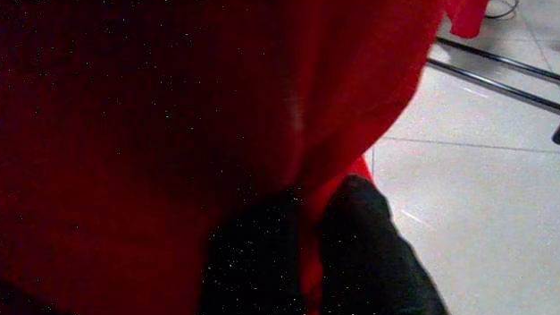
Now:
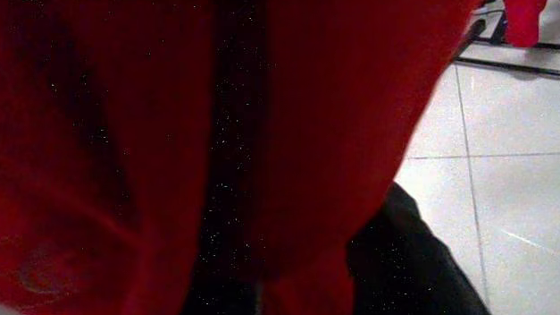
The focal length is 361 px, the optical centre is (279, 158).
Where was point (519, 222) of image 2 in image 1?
[402, 199]
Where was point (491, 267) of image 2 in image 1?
hidden
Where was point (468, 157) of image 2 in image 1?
hidden
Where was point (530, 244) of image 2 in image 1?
[407, 219]
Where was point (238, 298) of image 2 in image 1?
moved
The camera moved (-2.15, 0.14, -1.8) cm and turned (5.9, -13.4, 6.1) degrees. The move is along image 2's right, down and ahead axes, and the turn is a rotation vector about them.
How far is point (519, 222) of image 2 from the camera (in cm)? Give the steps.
Same point in image 1: (402, 199)
Lens distortion: small
Without the rotation = (402, 199) rotated by (-5.9, 13.4, -6.1) degrees = (516, 225)
Shift in x = 516 - 519 = -3 px, too small to triangulate
Estimated depth: about 75.8 cm
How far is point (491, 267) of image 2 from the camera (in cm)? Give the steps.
Same point in image 1: hidden, so can't triangulate
Estimated depth: about 72.0 cm
